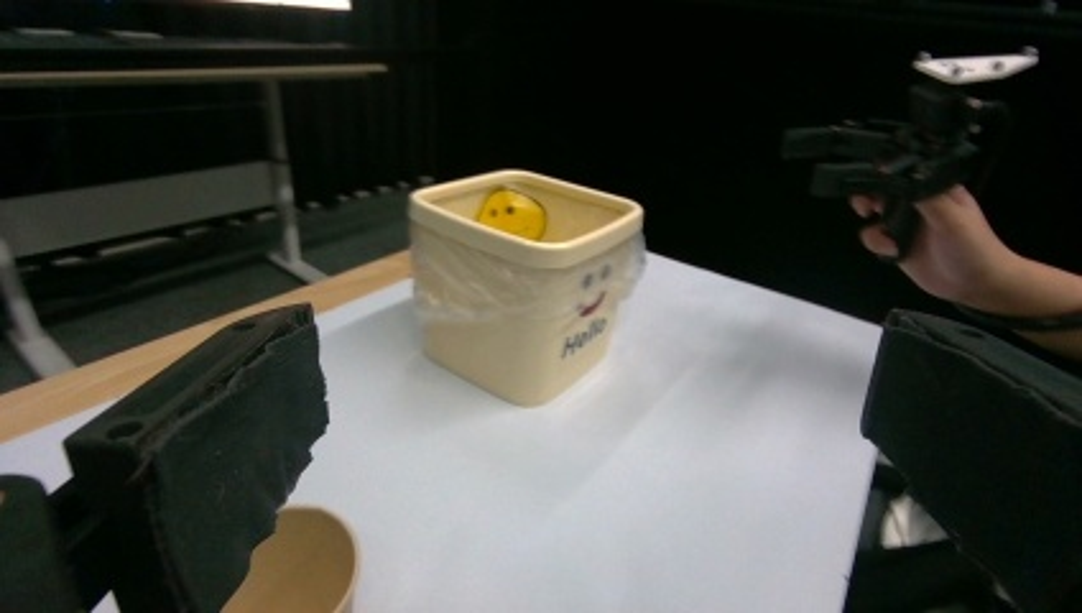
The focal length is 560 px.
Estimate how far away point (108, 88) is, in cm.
174.1
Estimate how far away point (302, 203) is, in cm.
268.9
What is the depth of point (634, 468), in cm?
41.4
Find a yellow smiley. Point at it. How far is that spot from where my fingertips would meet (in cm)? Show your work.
Where the fingertips would meet: at (588, 343), depth ~ 11.4 cm
Yellow smiley: at (511, 213), depth ~ 55.5 cm
Forward = object depth - fingertip depth = 55.5 - 11.4 = 44.1 cm
Right of the fingertips ~ -3.9 cm
Down from the fingertips ~ -10.1 cm
Total distance = sqrt(forward**2 + right**2 + down**2) = sqrt(44.1**2 + (-3.9)**2 + (-10.1)**2) = 45.4 cm
